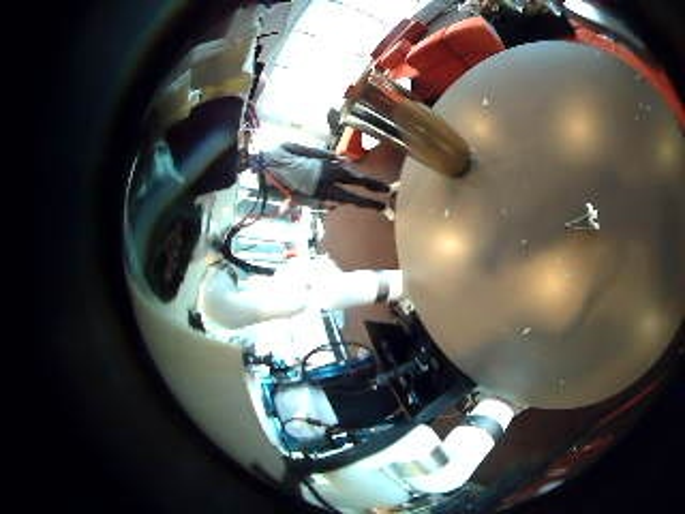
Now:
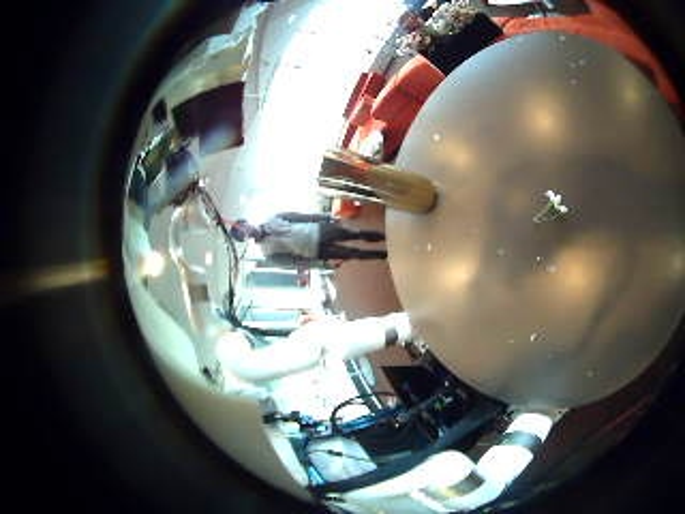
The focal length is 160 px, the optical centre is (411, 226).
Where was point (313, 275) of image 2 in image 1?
[305, 211]
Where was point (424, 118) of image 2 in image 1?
[473, 79]
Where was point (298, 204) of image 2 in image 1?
[303, 137]
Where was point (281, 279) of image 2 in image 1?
[271, 211]
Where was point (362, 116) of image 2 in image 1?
[394, 60]
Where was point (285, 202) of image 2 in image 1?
[291, 133]
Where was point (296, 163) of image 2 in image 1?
[310, 95]
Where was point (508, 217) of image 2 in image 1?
[539, 210]
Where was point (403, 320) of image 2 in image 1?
[396, 279]
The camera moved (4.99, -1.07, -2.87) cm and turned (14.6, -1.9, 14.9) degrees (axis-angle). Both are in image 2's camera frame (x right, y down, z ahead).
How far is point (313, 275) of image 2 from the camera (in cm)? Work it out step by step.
Match in image 1: (305, 211)
Lens distortion: too large to triangulate
Depth by eye: about 427.3 cm
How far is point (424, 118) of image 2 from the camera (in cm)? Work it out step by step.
Match in image 1: (473, 79)
Lens distortion: too large to triangulate
Depth by eye: about 48.5 cm
